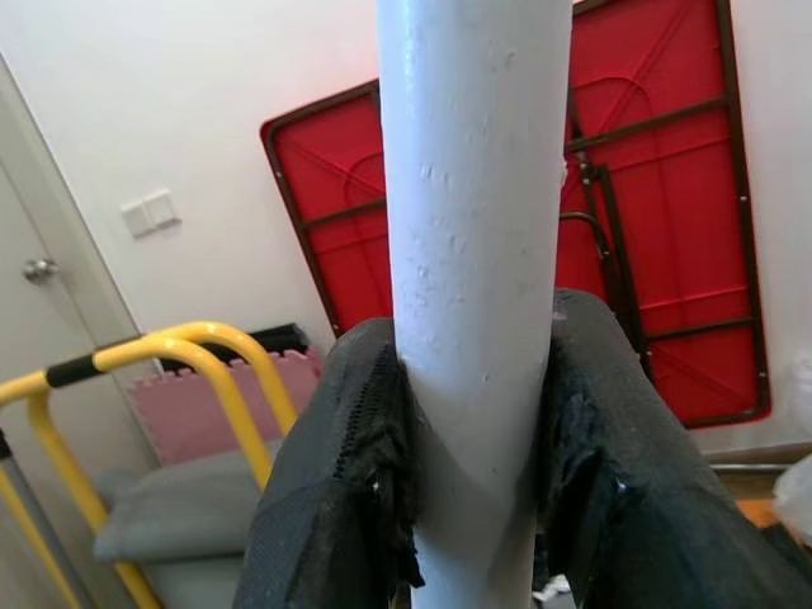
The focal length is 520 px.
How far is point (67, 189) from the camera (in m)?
1.254
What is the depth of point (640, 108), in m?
0.885
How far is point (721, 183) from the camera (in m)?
0.889
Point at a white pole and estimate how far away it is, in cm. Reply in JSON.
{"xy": [472, 69], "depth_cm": 5.7}
